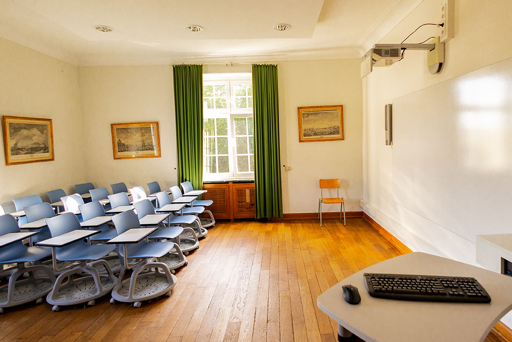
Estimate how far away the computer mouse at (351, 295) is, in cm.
126.7
